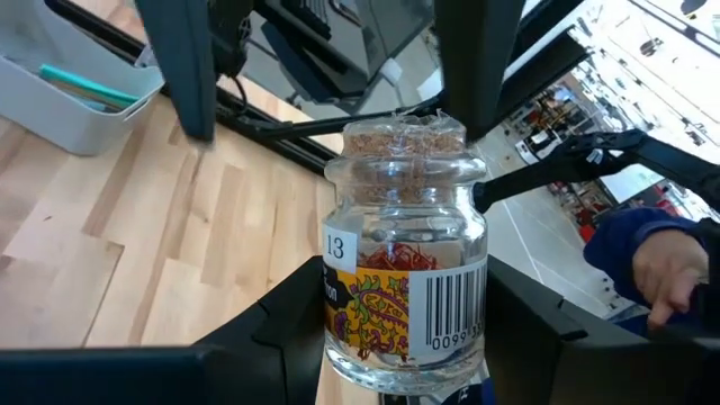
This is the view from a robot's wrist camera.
1. how far away is pixel [492, 55] from the camera in this shot
1) 0.045 m 2) 0.088 m
2
2. How far away does pixel [667, 50] sit from the point where this was shot?
1) 3.630 m 2) 9.813 m 3) 2.208 m 4) 5.968 m
1
3. Say the depth of pixel [358, 362].
1) 0.044 m 2) 0.079 m
2
4. In terms of depth, which comes first from the camera: pixel [129, 192] or pixel [460, 276]?
1) pixel [460, 276] 2) pixel [129, 192]
1
5. Range to pixel [624, 156]?
1) 0.969 m 2) 0.560 m 3) 2.907 m 4) 1.679 m
2
6. dist pixel [492, 55] to pixel [667, 50]?
1) 4.909 m 2) 9.679 m
1
7. Need depth of pixel [87, 232] from the camera.
1) 0.382 m 2) 3.136 m 3) 0.770 m 4) 1.554 m
1
